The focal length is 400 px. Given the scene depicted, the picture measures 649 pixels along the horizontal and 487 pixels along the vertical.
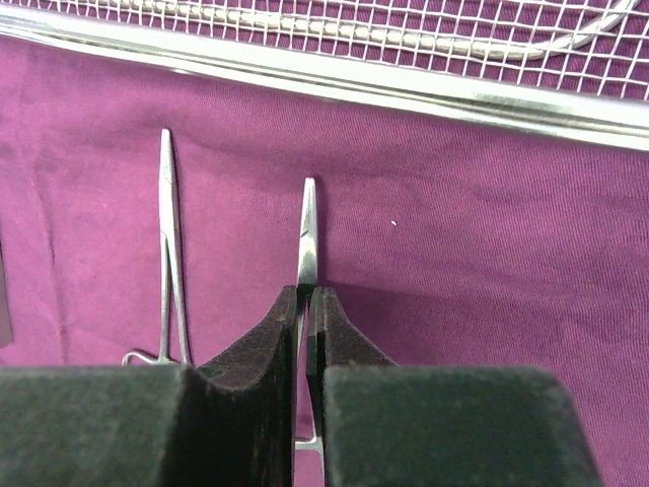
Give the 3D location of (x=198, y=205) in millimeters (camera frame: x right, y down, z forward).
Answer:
(-53, -16, 164)

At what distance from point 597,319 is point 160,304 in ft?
0.575

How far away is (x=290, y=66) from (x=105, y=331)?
165mm

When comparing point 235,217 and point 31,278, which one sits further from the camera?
point 31,278

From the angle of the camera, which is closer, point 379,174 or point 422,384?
point 422,384

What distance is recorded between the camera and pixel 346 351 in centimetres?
8.6

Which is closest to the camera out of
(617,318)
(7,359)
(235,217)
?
(617,318)

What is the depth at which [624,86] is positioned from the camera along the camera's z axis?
10.1 cm

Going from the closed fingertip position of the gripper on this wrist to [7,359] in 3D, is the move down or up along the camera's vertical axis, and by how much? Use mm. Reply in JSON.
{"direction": "down", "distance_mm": 52}

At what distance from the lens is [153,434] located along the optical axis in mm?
31

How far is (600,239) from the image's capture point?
117mm

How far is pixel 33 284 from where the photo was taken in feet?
0.703

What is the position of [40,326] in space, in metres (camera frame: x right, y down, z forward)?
(-0.162, 0.046, 0.223)

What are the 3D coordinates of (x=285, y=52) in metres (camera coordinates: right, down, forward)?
(-0.013, -0.061, 0.125)

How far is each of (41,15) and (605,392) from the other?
239 millimetres

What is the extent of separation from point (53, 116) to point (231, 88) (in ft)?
0.295

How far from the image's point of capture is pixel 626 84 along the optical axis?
0.333 feet

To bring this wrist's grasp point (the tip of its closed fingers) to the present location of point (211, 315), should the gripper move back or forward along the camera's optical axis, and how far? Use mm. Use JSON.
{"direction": "forward", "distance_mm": 29}

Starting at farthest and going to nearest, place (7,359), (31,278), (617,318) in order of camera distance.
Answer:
(7,359), (31,278), (617,318)

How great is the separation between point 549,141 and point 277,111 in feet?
0.284

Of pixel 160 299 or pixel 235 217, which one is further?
pixel 160 299

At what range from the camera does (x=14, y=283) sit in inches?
8.65

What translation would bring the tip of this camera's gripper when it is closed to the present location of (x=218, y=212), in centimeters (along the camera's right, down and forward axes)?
(-3.7, -3.1, 1.2)

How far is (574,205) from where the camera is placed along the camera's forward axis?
0.386 feet

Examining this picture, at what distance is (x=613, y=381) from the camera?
0.129 metres

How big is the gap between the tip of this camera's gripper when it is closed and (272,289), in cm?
2.1

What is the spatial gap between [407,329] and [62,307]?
0.600 ft
